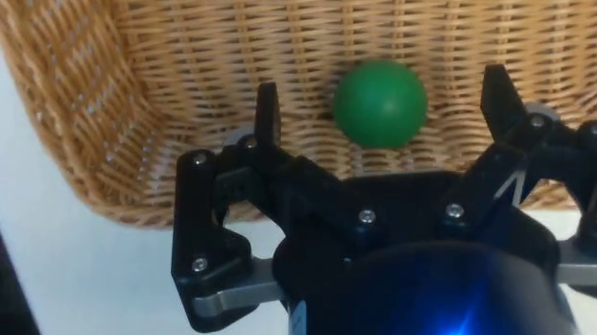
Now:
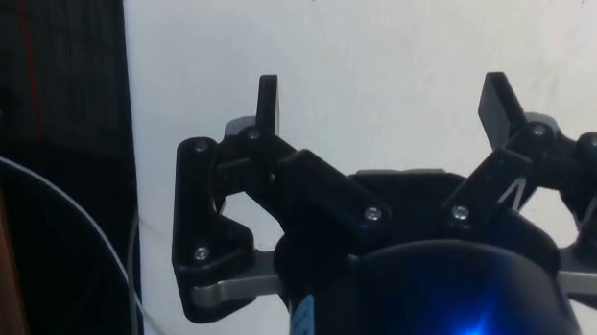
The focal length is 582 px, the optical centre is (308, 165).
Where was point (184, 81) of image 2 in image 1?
out of view
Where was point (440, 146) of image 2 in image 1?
out of view
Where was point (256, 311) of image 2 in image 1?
out of view
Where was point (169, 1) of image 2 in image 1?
out of view
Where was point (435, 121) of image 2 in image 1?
out of view
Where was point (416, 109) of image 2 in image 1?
out of view
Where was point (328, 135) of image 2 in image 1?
out of view
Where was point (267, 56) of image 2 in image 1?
out of view
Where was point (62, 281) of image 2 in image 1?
out of view
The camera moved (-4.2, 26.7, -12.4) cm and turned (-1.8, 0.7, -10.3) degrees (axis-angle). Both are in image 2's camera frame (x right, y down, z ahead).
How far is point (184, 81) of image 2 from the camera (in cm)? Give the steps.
In image 1: out of view, so can't triangulate
Estimated depth ≈ 61.5 cm
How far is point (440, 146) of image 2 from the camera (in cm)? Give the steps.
In image 1: out of view, so can't triangulate
Estimated depth ≈ 62.2 cm
